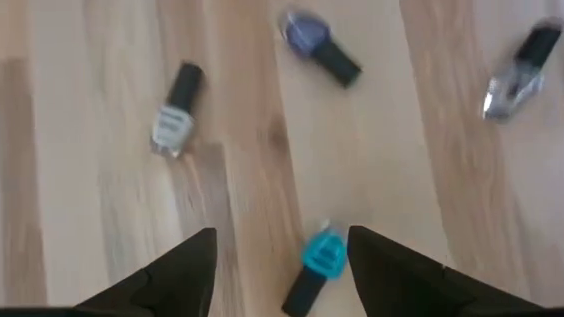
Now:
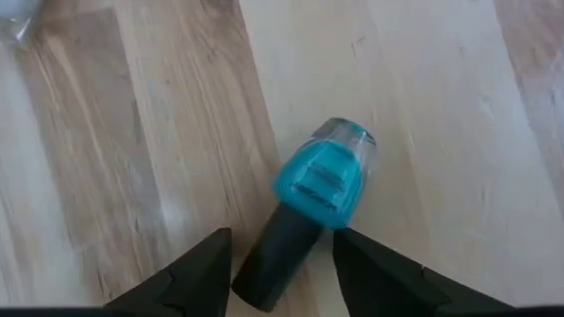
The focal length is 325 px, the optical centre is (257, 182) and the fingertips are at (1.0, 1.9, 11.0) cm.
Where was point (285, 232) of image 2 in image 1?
[307, 281]
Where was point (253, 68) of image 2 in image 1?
[294, 185]
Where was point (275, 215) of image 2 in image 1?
[301, 272]
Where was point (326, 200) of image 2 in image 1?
[328, 265]
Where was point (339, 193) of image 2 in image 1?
[334, 261]
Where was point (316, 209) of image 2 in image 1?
[322, 271]
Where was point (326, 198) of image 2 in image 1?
[328, 264]
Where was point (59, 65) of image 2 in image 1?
[190, 171]
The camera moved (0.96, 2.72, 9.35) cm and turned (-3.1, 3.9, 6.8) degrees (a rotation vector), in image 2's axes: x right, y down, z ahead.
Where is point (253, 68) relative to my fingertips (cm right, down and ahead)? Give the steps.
Same point in image 1: (294, 185)
Lens distortion: small
With the camera's turn undone = (294, 185) rotated by (3.1, -3.9, -6.8) degrees = (271, 164)
Parallax in y = 164 - 68 = 96 px
Pixels from centre = 164 - 182 = -18 px
Depth = (focal length × move down - pixels from centre × move ahead) / parallax = (325 × 2.72 - (-18) × 9.35) / 96 = (884 - (-168.3)) / 96 = 1052.3 / 96 = 11.0 cm
Right of the camera = (x - centre x) × depth / focal length = (253 - 257) × 11.0 / 325 = -0.1 cm
Down from the camera = (y - centre y) × depth / focal length = (68 - 182) × 11.0 / 325 = -3.9 cm
Offset = (right, down, depth) - fingertips = (-0.1, -3.9, 11.0) - (1.0, 1.9, 11.0) = (-1.1, -5.8, 0.0) cm
Is that point where the fingertips would close? no
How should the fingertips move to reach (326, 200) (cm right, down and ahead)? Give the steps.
Same point in image 1: (328, 265)
Lens distortion: small
With the camera's turn undone = (328, 265) rotated by (3.1, -3.9, -6.8) degrees = (313, 238)
Parallax in y = 238 - 200 = 38 px
Pixels from centre = 238 - 182 = 56 px
Depth = (focal length × move down - pixels from centre × move ahead) / parallax = (325 × 2.72 - 56 × 9.35) / 38 = (884 - 523.6) / 38 = 360.4 / 38 = 9.5 cm
Right of the camera = (x - centre x) × depth / focal length = (326 - 257) × 9.5 / 325 = 2.0 cm
Down from the camera = (y - centre y) × depth / focal length = (200 - 182) × 9.5 / 325 = 0.5 cm
Offset = (right, down, depth) - fingertips = (2.0, 0.5, 9.5) - (1.0, 1.9, 11.0) = (1.0, -1.4, -1.5) cm
Is that point where the fingertips would close? maybe
